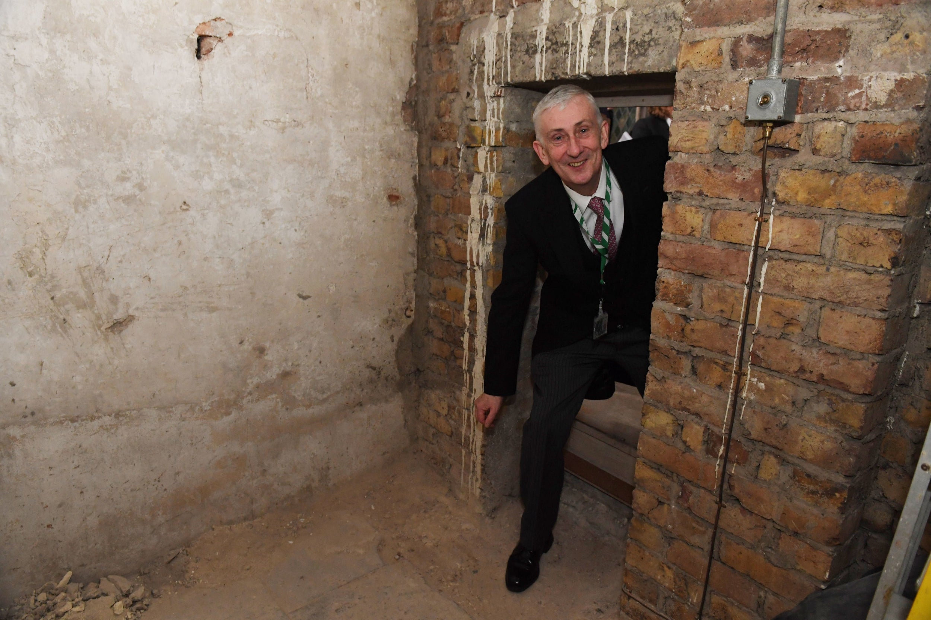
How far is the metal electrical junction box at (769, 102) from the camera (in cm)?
141.0
